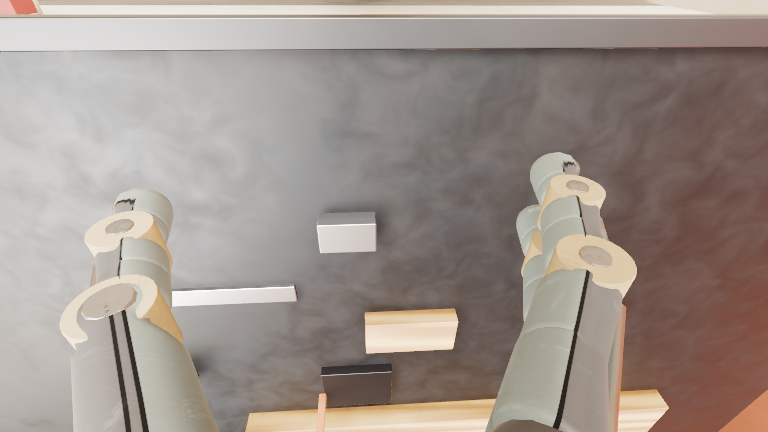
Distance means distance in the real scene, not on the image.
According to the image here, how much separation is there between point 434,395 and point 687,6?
4.631 ft

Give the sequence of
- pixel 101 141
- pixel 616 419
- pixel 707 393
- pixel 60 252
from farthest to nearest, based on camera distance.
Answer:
pixel 707 393 → pixel 60 252 → pixel 101 141 → pixel 616 419

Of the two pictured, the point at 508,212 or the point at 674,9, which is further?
the point at 674,9

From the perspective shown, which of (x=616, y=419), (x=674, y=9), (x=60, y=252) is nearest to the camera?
(x=616, y=419)

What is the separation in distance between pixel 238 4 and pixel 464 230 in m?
0.936

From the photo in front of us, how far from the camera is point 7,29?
34.3 centimetres

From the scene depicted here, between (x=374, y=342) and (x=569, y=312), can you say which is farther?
(x=374, y=342)

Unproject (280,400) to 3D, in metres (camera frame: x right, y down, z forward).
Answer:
(-0.225, 0.401, 0.794)

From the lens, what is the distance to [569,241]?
0.250 ft

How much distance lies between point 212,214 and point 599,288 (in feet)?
1.688

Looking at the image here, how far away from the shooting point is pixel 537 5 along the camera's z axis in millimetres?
1051

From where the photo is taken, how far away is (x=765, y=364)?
83.2cm

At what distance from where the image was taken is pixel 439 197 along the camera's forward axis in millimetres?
508

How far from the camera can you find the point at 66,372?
0.689m

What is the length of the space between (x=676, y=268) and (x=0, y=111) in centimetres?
97.3

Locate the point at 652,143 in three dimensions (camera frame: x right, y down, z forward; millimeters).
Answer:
(352, -95, 479)

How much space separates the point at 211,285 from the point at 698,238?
0.782m

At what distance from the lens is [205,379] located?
0.730 meters

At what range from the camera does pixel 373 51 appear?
392mm

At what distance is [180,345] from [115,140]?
470mm

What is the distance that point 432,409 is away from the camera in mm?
824

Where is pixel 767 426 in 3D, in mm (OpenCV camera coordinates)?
(2764, 1517, 2632)

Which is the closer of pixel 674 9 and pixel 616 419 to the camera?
pixel 616 419
